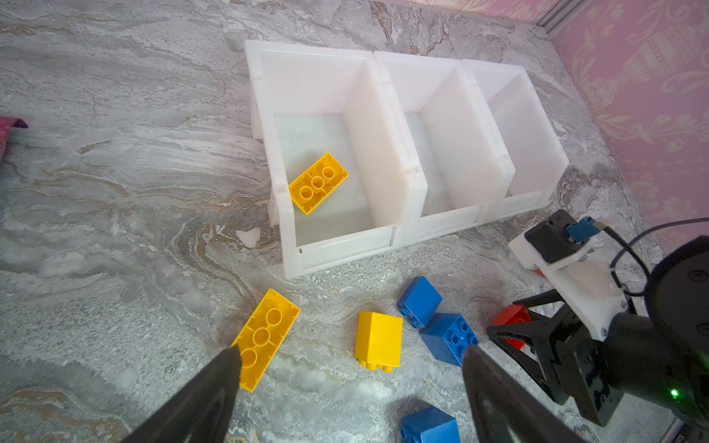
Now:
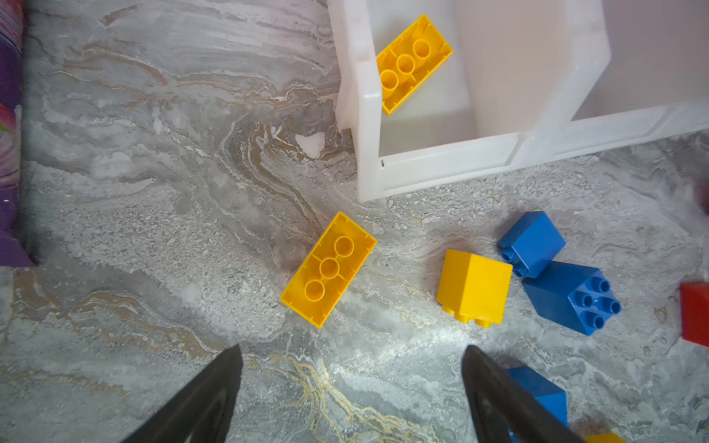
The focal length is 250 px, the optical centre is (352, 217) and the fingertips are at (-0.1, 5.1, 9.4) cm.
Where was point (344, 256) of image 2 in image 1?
[274, 325]
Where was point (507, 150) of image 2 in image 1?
[388, 236]
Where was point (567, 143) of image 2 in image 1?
[425, 230]
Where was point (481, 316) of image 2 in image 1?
[384, 362]
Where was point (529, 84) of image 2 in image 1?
[392, 196]
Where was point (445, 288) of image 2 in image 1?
[359, 344]
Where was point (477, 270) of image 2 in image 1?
[377, 325]
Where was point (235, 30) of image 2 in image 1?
[191, 157]
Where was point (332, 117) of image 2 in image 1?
[266, 217]
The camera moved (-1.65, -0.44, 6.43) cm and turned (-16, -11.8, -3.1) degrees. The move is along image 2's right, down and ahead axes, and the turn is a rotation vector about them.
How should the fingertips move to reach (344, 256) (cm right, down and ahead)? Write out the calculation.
Same point in image 1: (274, 325)
Lens distortion: small
Corrected for the turn = (274, 325) rotated by (16, 11.8, 3.1) degrees = (328, 244)
Disparity in x = 328 - 344 = -16 px
Pixels from centre = 328 - 352 = -24 px
Depth = (focal length * move right - pixels from centre * move ahead) / disparity = (250 * (-1.65) - (-24) * 6.43) / (-16) = (-412.5 - (-154.32)) / (-16) = -258.18 / (-16) = 16.1 cm
Right of the camera = (x - centre x) * depth / focal length = (344 - 352) * 16.1 / 250 = -0.5 cm
Down from the camera = (y - centre y) * depth / focal length = (256 - 217) * 16.1 / 250 = 2.5 cm
Offset = (right, down, depth) - fingertips = (-0.5, 2.5, 16.1) - (-0.1, 5.1, 9.4) = (-0.4, -2.6, 6.7) cm
If I closed now, would that point be between the fingertips? no
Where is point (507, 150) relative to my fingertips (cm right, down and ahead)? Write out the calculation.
Same point in image 1: (388, 236)
Lens distortion: small
Corrected for the turn = (388, 236) rotated by (16, 11.8, 3.1) degrees = (445, 168)
Disparity in x = 445 - 507 = -62 px
Pixels from centre = 445 - 352 = 93 px
Depth = (focal length * move right - pixels from centre * move ahead) / disparity = (250 * (-1.65) - 93 * 6.43) / (-62) = (-412.5 - 597.99) / (-62) = -1010.49 / (-62) = 16.3 cm
Right of the camera: about 10.2 cm
Down from the camera: about -4.1 cm
Offset = (right, down, depth) - fingertips = (10.2, -4.1, 16.3) - (-0.1, 5.1, 9.4) = (10.3, -9.2, 6.9) cm
If I closed now, would that point be between the fingertips? no
